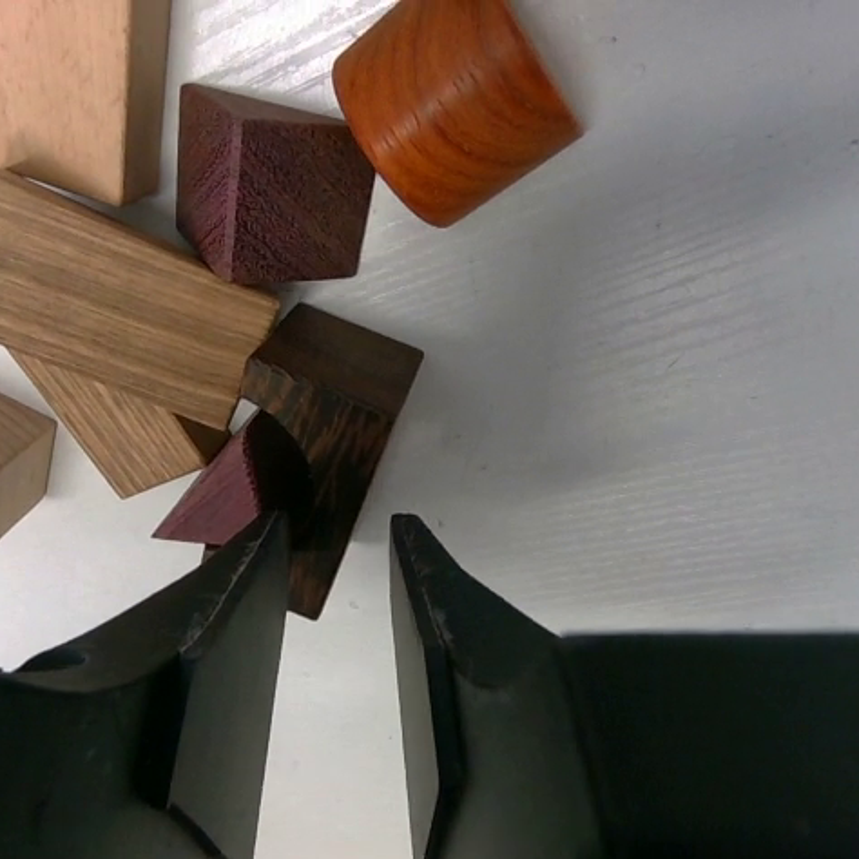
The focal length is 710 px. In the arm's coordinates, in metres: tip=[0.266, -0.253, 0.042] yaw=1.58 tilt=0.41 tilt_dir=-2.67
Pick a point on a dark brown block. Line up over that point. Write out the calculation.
Dark brown block: at (337, 408)
Spot straight below the gripper: (340, 526)
Offset right in the image ≈ 0.000 m
Offset up in the image ≈ 0.028 m
Image right, in the arm's axes = (cos(yaw), sin(yaw)) = (cos(1.58), sin(1.58)) = (-0.009, 1.000)
Image up, in the arm's axes = (-sin(yaw), cos(yaw)) = (-1.000, -0.009)
Move = offset right × image right + offset up × image up = 0.000 × (-0.009, 1.000) + 0.028 × (-1.000, -0.009) = (-0.028, 0.000) m
Target = tip + move = (0.266, -0.253) + (-0.028, 0.000) = (0.238, -0.253) m
Distance to move = √((-0.028)² + 0.000²) = 0.028 m
Lined up to begin with (within 0.02 m)? 0.028 ≥ 0.02, so no
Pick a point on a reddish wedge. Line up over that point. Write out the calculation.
Reddish wedge: at (234, 493)
Spot straight below the gripper: (340, 526)
Offset right in the image ≈ -0.024 m
Offset up in the image ≈ 0.004 m
Image right, in the arm's axes = (cos(yaw), sin(yaw)) = (cos(1.58), sin(1.58)) = (-0.009, 1.000)
Image up, in the arm's axes = (-sin(yaw), cos(yaw)) = (-1.000, -0.009)
Move = offset right × image right + offset up × image up = -0.024 × (-0.009, 1.000) + 0.004 × (-1.000, -0.009) = (-0.004, -0.024) m
Target = tip + move = (0.266, -0.253) + (-0.004, -0.024) = (0.262, -0.277) m
Distance to move = √((-0.004)² + (-0.024)²) = 0.024 m
Lined up to begin with (within 0.02 m)? 0.024 ≥ 0.02, so no
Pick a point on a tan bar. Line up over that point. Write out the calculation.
Tan bar: at (93, 299)
Spot straight below the gripper: (340, 526)
Offset right in the image ≈ -0.051 m
Offset up in the image ≈ 0.044 m
Image right, in the arm's axes = (cos(yaw), sin(yaw)) = (cos(1.58), sin(1.58)) = (-0.009, 1.000)
Image up, in the arm's axes = (-sin(yaw), cos(yaw)) = (-1.000, -0.009)
Move = offset right × image right + offset up × image up = -0.051 × (-0.009, 1.000) + 0.044 × (-1.000, -0.009) = (-0.044, -0.051) m
Target = tip + move = (0.266, -0.253) + (-0.044, -0.051) = (0.222, -0.304) m
Distance to move = √((-0.044)² + (-0.051)²) = 0.067 m
Lined up to begin with (within 0.02 m)? 0.067 ≥ 0.02, so no
